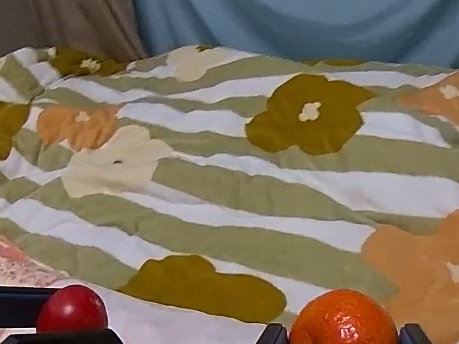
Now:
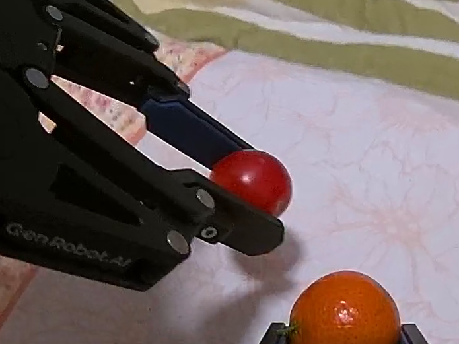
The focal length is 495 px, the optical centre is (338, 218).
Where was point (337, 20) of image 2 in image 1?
[215, 202]
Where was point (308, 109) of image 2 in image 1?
hidden
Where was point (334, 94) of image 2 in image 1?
hidden
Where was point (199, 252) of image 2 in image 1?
out of view
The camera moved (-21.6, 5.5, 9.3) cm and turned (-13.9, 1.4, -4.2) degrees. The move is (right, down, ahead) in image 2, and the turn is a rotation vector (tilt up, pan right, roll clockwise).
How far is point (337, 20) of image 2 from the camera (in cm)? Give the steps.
Match in image 1: (215, 202)
Lens distortion: too large to triangulate
Depth ≈ 68.6 cm
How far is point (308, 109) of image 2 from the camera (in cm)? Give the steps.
Match in image 1: hidden, so can't triangulate
Depth ≈ 28.3 cm
